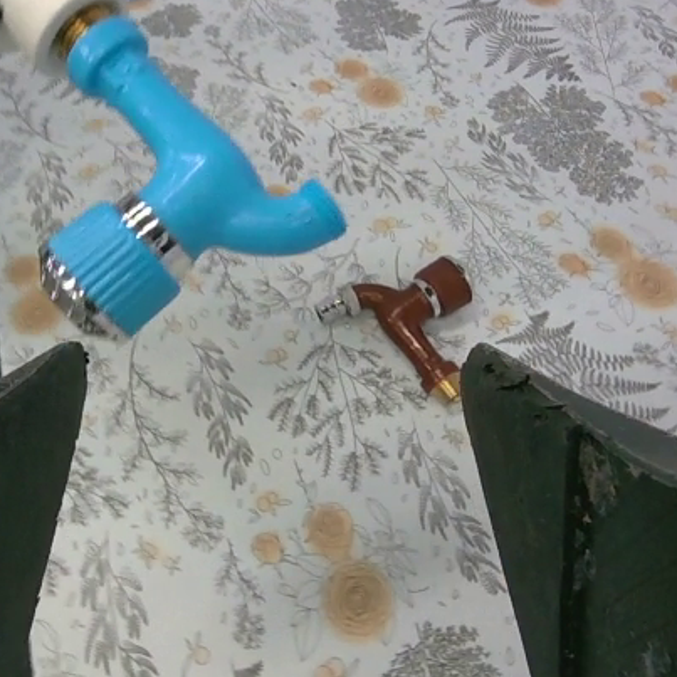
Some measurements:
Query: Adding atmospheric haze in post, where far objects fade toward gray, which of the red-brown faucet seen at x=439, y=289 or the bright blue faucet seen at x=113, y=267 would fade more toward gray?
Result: the red-brown faucet
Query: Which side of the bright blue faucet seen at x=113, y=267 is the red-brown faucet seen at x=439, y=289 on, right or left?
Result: right
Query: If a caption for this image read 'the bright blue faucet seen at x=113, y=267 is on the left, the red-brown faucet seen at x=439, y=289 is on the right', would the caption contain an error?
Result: no
